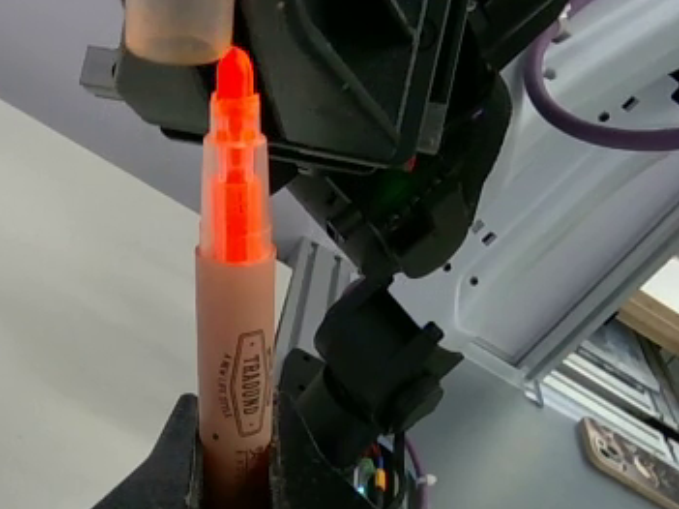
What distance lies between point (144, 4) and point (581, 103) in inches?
11.83

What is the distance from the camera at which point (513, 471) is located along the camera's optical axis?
2.326 feet

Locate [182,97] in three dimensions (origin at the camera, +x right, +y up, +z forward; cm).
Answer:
(-2.8, 2.7, 13.3)

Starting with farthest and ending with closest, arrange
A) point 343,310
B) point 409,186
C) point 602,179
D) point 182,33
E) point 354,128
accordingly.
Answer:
point 343,310, point 602,179, point 409,186, point 354,128, point 182,33

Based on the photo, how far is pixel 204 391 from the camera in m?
0.11

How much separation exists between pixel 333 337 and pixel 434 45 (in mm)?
352

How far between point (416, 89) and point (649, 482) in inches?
30.42

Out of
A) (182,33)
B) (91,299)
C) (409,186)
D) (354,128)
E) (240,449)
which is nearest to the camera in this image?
(182,33)

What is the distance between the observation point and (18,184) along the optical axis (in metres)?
0.61

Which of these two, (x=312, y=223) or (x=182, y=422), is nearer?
(x=182, y=422)

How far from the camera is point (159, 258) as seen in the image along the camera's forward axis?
2.132 feet

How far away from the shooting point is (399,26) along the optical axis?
147 mm

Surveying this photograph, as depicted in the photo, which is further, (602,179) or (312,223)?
(312,223)

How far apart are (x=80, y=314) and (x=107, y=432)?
10.7 cm

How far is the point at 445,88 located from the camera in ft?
0.55

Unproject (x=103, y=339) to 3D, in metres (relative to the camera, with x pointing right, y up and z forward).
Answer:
(-0.170, -0.061, 0.530)

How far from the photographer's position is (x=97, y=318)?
0.54 meters

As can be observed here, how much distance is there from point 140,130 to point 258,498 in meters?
0.71

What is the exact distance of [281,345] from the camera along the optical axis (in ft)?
2.13

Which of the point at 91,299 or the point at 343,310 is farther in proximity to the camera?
the point at 91,299

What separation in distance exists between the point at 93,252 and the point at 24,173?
10.3 cm

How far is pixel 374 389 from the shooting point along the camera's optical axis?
0.48 meters

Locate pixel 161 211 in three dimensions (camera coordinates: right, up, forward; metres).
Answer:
(-0.169, 0.040, 0.710)
